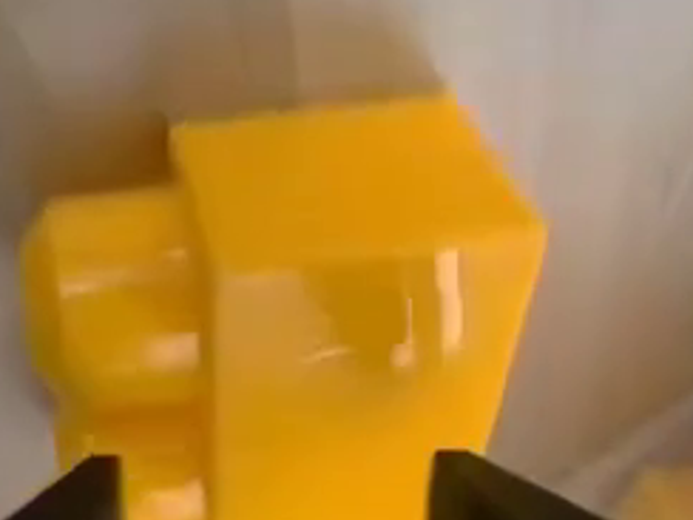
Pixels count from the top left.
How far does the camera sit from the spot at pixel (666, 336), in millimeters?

175 millimeters.

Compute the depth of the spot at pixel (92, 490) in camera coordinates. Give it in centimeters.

9.0 centimeters.

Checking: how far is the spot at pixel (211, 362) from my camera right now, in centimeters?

10.2 centimeters.

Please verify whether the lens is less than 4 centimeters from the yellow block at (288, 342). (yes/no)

No.

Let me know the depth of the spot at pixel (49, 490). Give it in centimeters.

9.0 centimeters.

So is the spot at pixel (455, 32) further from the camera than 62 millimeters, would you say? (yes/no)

Yes.

